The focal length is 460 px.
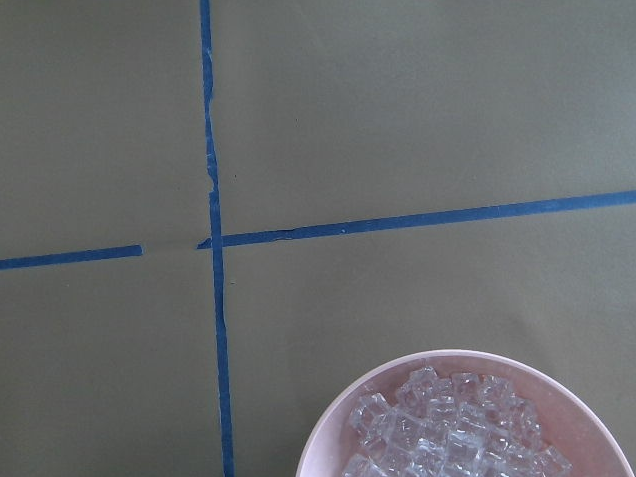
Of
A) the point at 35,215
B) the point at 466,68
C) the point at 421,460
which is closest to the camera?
the point at 421,460

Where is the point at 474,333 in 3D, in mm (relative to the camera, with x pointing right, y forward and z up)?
(126, 373, -77)

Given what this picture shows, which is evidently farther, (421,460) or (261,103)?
(261,103)

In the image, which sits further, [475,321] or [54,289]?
[54,289]

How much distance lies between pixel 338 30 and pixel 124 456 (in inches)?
16.78

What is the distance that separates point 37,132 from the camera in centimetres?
45.7

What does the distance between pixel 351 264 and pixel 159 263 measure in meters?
0.175

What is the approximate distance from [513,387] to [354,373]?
0.405 ft

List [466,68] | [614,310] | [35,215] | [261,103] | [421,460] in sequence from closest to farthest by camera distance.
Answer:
[421,460]
[614,310]
[466,68]
[261,103]
[35,215]

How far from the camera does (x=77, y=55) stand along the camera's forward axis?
0.458m

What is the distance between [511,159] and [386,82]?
125 millimetres

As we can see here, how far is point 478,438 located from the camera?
1.067ft

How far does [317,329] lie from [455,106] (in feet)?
0.732

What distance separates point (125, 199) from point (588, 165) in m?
0.404

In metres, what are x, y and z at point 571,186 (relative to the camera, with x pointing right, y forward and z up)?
(0.204, 0.372, 0.042)

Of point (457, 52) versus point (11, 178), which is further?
point (11, 178)

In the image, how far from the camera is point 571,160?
374 millimetres

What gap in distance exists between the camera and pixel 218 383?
403 millimetres

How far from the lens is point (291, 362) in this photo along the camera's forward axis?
394 mm

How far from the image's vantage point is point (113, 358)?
1.381ft

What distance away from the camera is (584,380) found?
35.7cm

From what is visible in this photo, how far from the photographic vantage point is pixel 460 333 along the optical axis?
0.375 meters

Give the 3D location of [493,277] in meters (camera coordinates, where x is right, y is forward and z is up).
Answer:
(0.142, 0.375, -0.032)
